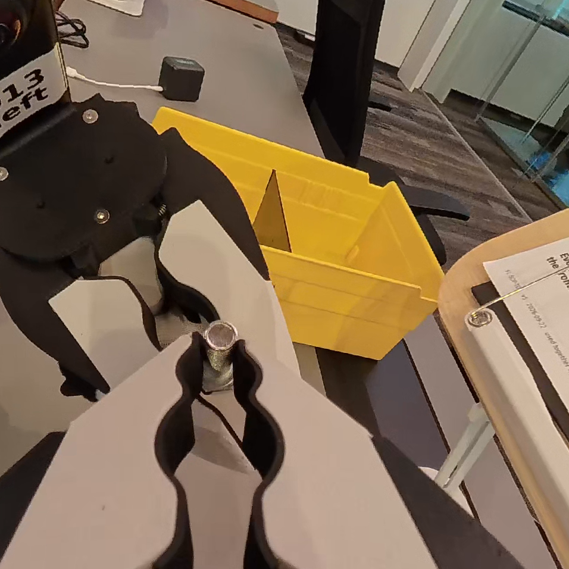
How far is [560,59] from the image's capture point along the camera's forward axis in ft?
17.34

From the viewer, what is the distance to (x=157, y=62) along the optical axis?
1138 millimetres

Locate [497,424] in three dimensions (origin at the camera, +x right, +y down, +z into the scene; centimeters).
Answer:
(10.6, 7.5, 25.1)

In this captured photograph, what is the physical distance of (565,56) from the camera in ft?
17.30

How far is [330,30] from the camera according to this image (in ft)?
4.51

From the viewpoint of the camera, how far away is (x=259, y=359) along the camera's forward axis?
4.67 inches

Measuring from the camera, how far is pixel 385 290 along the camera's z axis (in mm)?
446

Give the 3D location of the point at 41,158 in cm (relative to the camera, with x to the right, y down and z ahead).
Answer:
(-9.2, -4.5, 18.3)

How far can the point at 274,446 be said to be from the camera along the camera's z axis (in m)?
0.09

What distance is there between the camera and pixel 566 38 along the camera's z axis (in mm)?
5164

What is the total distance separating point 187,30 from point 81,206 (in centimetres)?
137.8

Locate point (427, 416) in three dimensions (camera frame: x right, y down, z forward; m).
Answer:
(0.138, 0.136, 0.481)

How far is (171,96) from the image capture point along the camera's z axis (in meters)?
1.01
